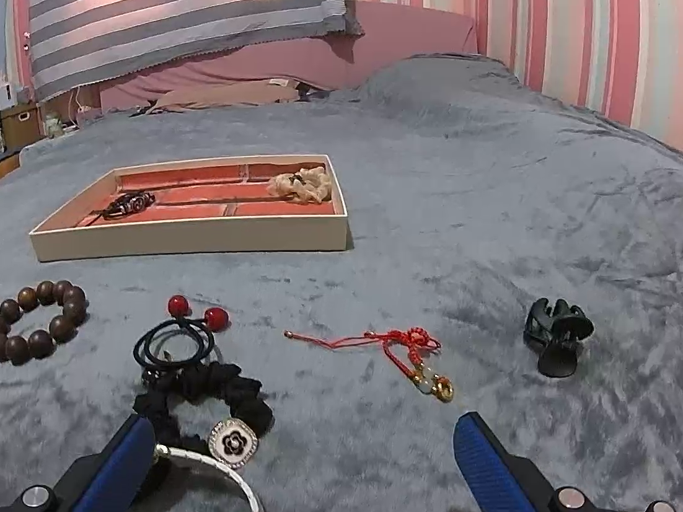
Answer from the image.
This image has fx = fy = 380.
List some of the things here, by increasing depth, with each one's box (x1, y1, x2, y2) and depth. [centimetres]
black scrunchie: [133, 362, 273, 455], 19.6 cm
black hair claw clip: [524, 298, 594, 378], 20.9 cm
red string bracelet: [284, 327, 454, 402], 22.6 cm
black hair tie: [133, 317, 215, 385], 24.8 cm
white and orange box: [30, 154, 350, 262], 44.7 cm
beige scrunchie: [267, 166, 333, 204], 46.4 cm

